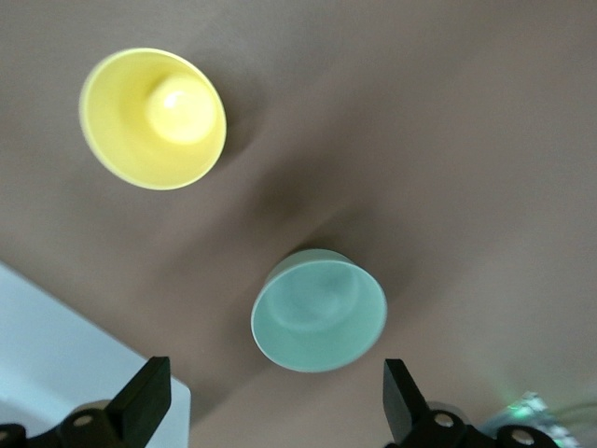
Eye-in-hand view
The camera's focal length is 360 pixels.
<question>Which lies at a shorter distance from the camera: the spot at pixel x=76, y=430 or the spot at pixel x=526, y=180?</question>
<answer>spot at pixel x=76, y=430</answer>
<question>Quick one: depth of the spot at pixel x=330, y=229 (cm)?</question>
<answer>32.7</answer>
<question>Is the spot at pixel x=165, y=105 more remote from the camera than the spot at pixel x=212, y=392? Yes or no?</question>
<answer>No</answer>
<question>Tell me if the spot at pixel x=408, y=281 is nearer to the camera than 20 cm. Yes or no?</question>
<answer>No</answer>
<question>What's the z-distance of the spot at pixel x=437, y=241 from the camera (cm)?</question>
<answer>34.4</answer>
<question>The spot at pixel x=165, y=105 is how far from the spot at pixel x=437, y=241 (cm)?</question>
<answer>26.4</answer>
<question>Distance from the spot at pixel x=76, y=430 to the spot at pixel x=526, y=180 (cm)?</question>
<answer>36.2</answer>
